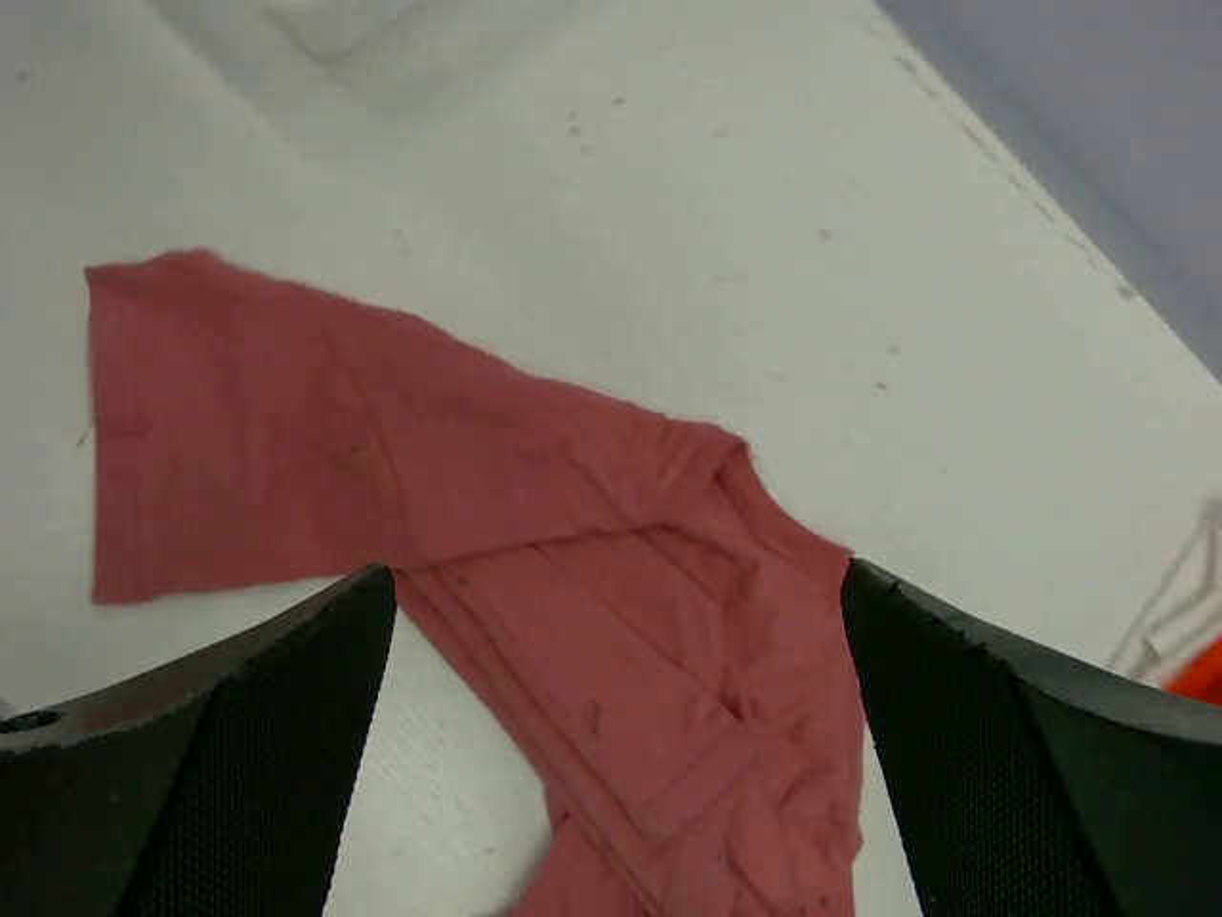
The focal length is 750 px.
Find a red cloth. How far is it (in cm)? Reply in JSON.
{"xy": [592, 553], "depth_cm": 44.0}
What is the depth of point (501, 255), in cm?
46.3
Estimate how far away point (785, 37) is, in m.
0.519
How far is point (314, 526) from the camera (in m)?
0.420
